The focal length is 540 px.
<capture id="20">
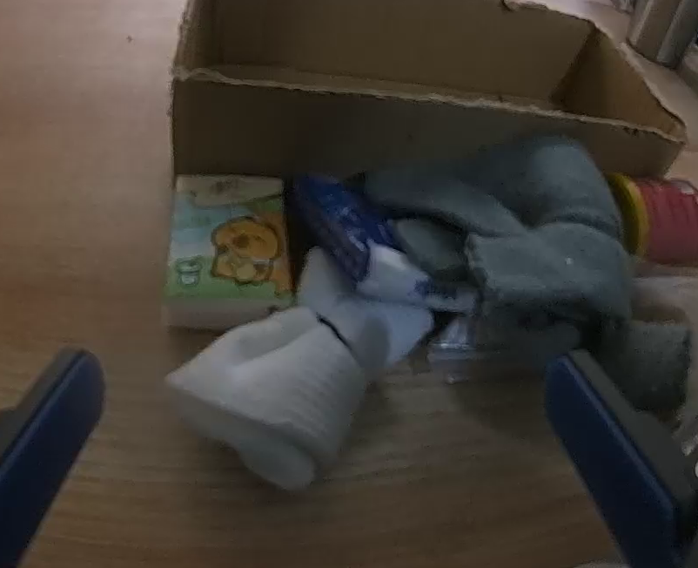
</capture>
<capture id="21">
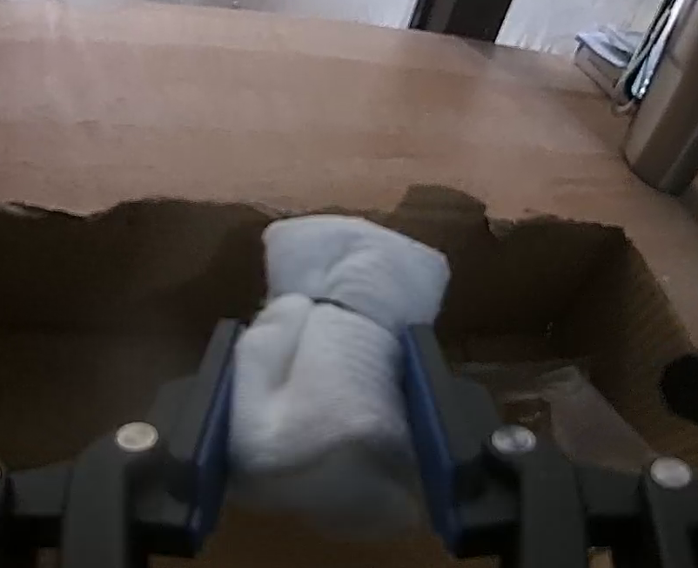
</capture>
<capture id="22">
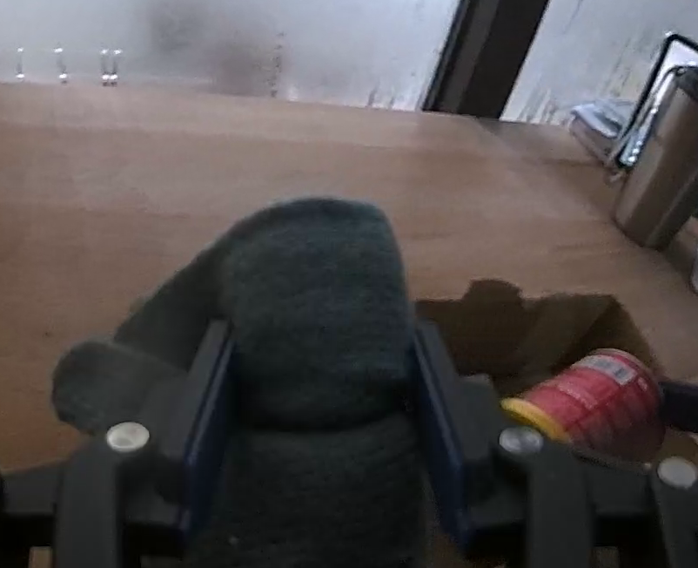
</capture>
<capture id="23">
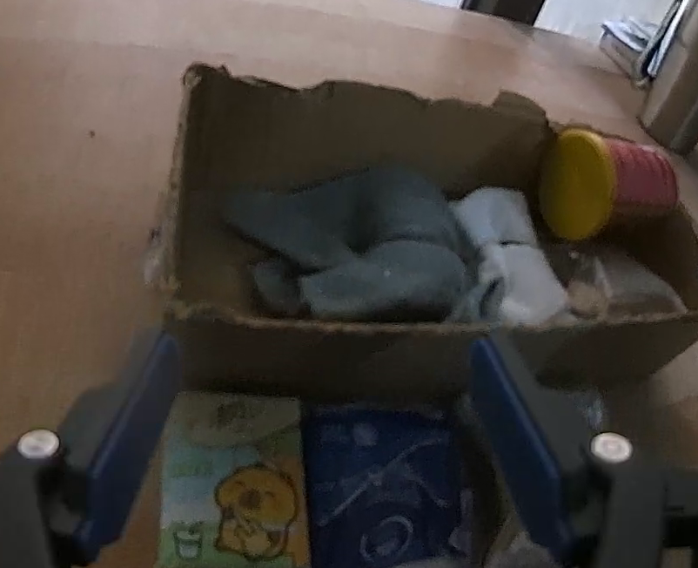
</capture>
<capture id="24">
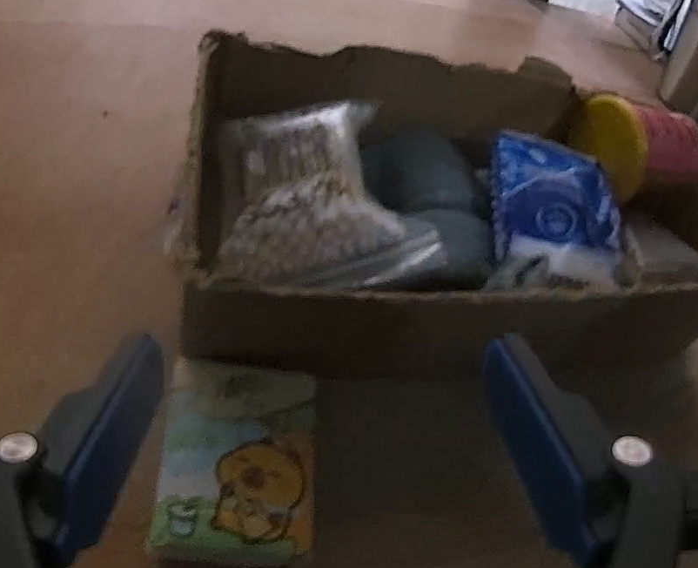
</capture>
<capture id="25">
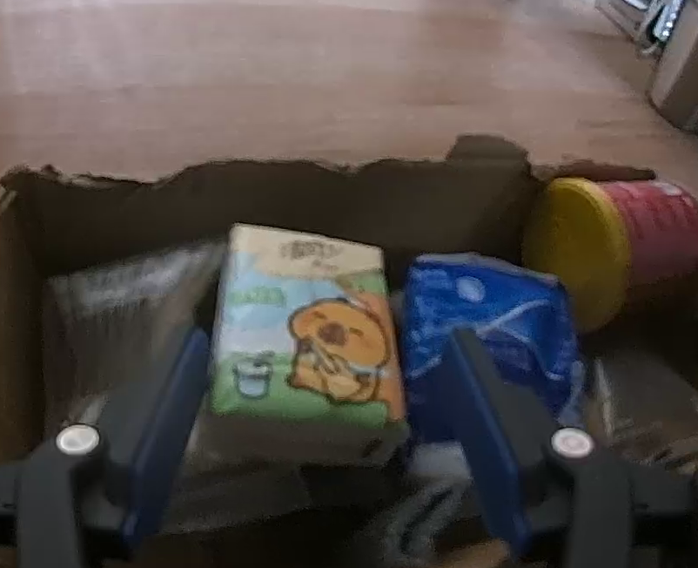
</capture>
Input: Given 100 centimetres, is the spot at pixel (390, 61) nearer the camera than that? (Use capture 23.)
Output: yes
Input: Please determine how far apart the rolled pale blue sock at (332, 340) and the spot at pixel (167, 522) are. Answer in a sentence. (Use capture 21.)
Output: The distance is about 5.4 centimetres.
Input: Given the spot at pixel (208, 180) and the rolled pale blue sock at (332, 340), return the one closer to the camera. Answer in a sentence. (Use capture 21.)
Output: The closer one is the rolled pale blue sock at (332, 340).
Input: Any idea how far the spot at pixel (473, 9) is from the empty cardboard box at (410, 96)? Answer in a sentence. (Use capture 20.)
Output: They're about 14.1 centimetres apart.
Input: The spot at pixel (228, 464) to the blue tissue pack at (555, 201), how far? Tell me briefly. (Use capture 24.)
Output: About 15.7 centimetres.
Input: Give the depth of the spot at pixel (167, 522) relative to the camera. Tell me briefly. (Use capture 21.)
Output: 6.9 centimetres or so.
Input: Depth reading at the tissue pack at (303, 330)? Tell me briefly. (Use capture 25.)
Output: Estimated at 13.1 centimetres.
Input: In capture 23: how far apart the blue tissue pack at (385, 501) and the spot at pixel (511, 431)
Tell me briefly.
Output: Approximately 9.5 centimetres.
